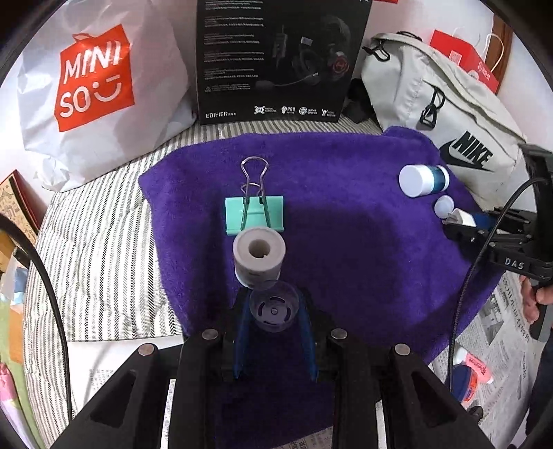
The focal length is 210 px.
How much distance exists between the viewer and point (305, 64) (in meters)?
0.196

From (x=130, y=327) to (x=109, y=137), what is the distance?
0.571 feet

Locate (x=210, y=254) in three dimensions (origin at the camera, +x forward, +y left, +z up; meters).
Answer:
(0.134, 0.041, -0.010)

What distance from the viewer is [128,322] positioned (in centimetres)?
11.3

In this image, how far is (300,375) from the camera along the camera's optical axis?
4.13 inches

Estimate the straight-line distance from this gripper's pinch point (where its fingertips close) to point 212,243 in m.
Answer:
0.054

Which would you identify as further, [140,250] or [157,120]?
[157,120]

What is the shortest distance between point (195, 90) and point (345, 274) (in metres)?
0.268

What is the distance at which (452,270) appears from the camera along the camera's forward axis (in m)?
0.154

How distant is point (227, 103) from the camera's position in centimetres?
22.5

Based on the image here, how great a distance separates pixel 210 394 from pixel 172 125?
26.2cm

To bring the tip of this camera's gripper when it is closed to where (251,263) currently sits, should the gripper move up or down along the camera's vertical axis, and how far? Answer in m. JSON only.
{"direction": "up", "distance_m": 0.023}

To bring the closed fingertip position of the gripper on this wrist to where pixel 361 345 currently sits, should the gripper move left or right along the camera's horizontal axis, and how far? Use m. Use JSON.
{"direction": "right", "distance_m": 0.033}

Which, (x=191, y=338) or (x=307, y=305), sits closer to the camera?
(x=191, y=338)

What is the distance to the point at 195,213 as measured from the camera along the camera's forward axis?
13.6cm

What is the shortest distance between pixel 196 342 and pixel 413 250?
0.601 feet

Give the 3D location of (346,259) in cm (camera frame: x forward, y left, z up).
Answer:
(15.0, -5.4, -1.4)

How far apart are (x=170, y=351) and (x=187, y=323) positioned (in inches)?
0.71

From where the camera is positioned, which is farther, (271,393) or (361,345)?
(271,393)

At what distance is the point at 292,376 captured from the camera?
0.104 metres

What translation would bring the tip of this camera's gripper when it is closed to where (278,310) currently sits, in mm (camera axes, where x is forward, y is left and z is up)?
(-18, -3, -4)

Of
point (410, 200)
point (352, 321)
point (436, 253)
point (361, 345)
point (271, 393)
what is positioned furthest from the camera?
point (410, 200)

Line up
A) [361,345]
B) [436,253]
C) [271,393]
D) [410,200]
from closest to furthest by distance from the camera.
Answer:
[361,345]
[271,393]
[436,253]
[410,200]

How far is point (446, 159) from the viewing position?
23.3 cm

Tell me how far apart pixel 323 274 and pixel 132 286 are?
13.8cm

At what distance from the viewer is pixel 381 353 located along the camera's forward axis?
67 millimetres

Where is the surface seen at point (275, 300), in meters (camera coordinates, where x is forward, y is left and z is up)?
(0.114, -0.001, -0.033)
